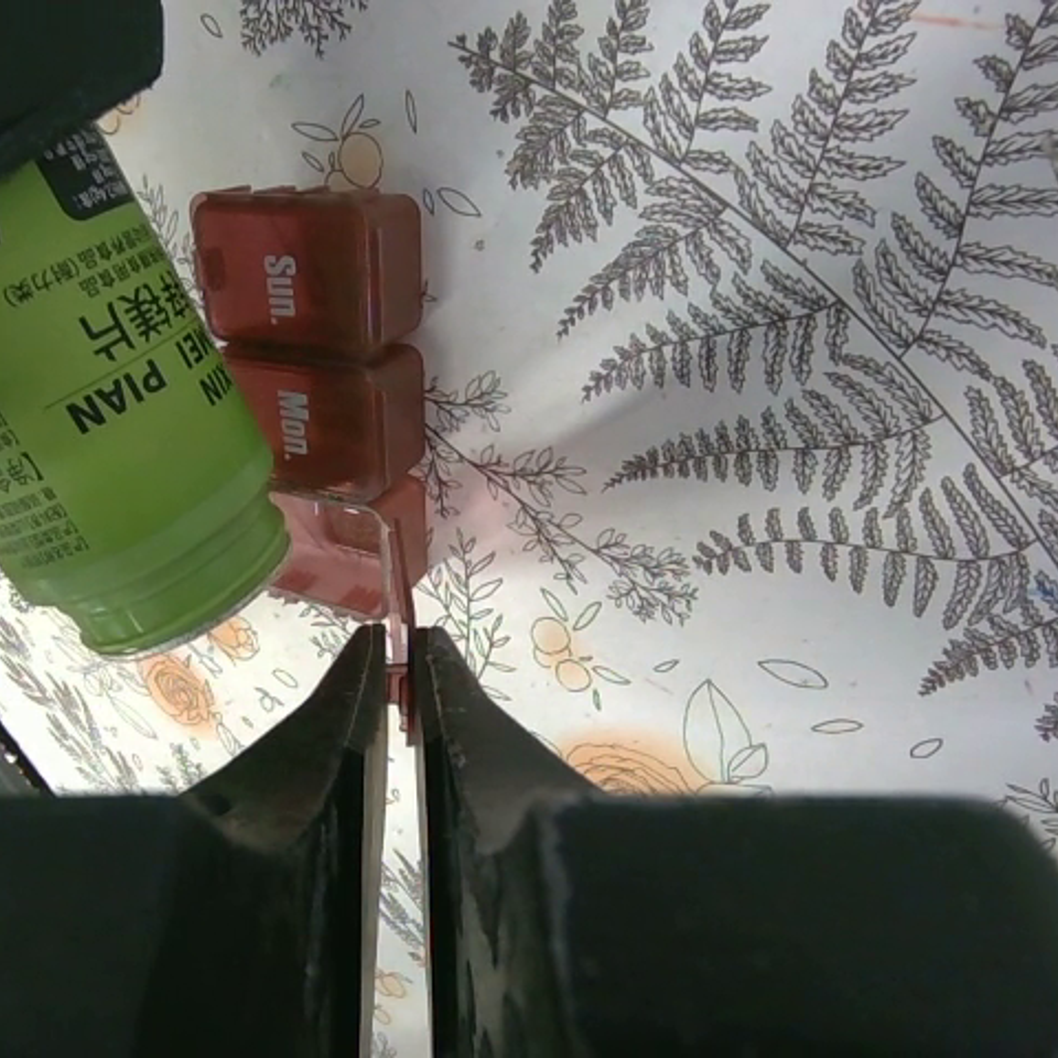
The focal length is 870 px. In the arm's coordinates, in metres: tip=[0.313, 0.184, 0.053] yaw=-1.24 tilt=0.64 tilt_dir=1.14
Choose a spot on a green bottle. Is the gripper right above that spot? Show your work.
Green bottle: pixel (29, 336)
Where the gripper would land: (502, 543)
Error right in the image ~ -0.040 m
Error up in the image ~ 0.056 m
Image right, in the arm's axes = (cos(yaw), sin(yaw)) = (cos(-1.24), sin(-1.24)) = (0.325, -0.946)
Image up, in the arm's axes = (-sin(yaw), cos(yaw)) = (0.946, 0.325)
Move = error right * image right + error up * image up = -0.040 * (0.325, -0.946) + 0.056 * (0.946, 0.325) = (0.040, 0.056) m
Target = tip + move = (0.313, 0.184) + (0.040, 0.056) = (0.353, 0.240) m
Distance to move = sqrt(0.040**2 + 0.056**2) = 0.069 m
Lined up (within 0.02 m)? 0.069 >= 0.02, so no
